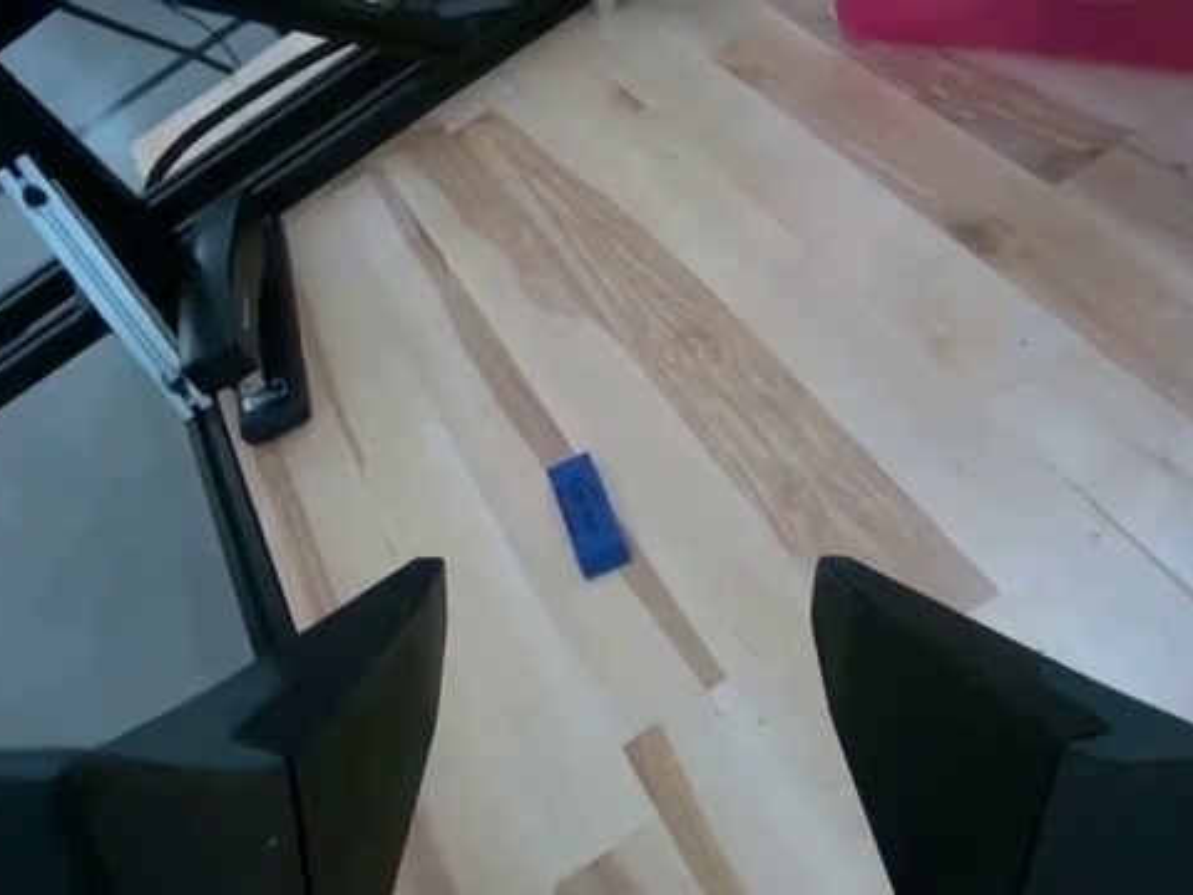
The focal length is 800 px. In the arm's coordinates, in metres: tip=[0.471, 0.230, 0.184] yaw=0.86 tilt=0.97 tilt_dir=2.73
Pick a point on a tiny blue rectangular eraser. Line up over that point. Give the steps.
Tiny blue rectangular eraser: pixel (590, 518)
Going straight down, the gripper lands at: (808, 782)
Gap right in the picture ≈ -0.066 m
Gap up in the picture ≈ 0.099 m
Picture right, in the arm's axes = (cos(yaw), sin(yaw)) = (cos(0.86), sin(0.86)) = (0.652, 0.758)
Picture up, in the arm's axes = (-sin(yaw), cos(yaw)) = (-0.758, 0.652)
Move = gap right × picture right + gap up × picture up = -0.066 × (0.652, 0.758) + 0.099 × (-0.758, 0.652) = (-0.118, 0.015) m
New position = tip + move = (0.471, 0.230) + (-0.118, 0.015) = (0.353, 0.245) m
Length of the move = √((-0.118)² + 0.015²) = 0.119 m
Lined up to begin with (within 0.02 m)? 0.119 ≥ 0.02, so no
